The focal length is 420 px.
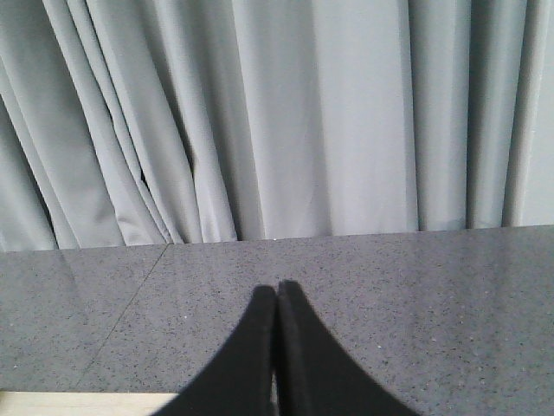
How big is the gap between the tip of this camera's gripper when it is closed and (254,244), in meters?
0.59

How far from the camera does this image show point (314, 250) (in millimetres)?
665

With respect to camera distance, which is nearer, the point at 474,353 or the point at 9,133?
the point at 474,353

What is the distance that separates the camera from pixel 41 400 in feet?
1.40

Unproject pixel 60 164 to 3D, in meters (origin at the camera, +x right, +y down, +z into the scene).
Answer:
(-0.351, -0.055, 0.682)

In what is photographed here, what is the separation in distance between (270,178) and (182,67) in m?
0.21

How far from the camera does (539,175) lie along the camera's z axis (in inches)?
24.78

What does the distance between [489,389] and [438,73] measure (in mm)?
399

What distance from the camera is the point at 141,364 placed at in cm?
48.3

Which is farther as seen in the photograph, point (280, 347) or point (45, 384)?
point (45, 384)

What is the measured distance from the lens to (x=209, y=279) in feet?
2.04

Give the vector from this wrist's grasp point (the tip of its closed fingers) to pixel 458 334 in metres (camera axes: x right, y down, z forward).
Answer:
(0.196, 0.118, 0.354)

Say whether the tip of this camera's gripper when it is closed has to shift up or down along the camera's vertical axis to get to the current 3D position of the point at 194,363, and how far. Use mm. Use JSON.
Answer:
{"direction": "down", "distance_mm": 152}

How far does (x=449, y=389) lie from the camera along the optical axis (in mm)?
408

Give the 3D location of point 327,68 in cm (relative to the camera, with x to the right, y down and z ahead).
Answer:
(6.8, -18.7, 61.3)

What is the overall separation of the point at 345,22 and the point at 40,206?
59.2 cm

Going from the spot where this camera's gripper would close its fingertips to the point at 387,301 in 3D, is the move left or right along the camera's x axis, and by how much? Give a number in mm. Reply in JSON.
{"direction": "right", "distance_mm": 134}

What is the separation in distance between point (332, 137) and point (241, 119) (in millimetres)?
143

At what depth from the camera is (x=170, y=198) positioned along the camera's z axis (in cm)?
70.0

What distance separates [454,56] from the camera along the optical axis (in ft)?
1.89

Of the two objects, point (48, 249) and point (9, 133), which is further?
point (48, 249)

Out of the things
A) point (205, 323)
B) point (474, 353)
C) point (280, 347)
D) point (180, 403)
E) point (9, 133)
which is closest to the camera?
point (180, 403)

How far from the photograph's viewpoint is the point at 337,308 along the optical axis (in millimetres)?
532

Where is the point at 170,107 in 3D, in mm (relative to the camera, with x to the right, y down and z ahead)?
(-170, -142, 662)

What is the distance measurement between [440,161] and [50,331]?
589mm

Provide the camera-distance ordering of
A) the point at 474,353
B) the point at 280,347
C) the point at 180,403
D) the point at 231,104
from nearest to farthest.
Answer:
the point at 180,403
the point at 280,347
the point at 474,353
the point at 231,104

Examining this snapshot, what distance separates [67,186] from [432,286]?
579 millimetres
